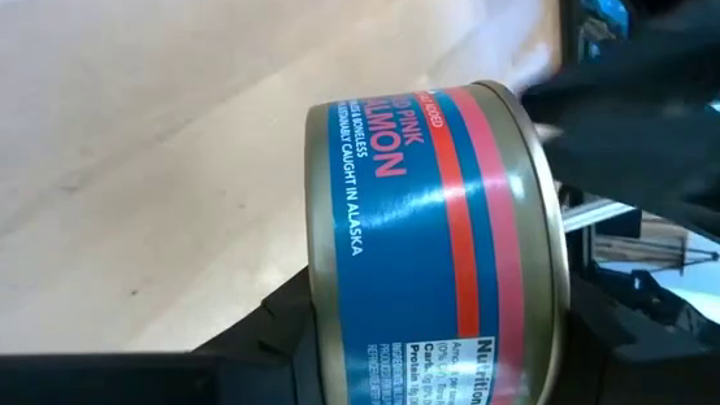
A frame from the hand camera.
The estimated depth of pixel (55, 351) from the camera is 124 mm.
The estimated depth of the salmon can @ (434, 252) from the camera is 71 mm.
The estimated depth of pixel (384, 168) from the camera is 76 mm.
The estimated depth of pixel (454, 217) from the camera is 72 mm.
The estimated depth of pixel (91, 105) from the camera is 123 mm.
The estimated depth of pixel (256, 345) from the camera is 62 mm.
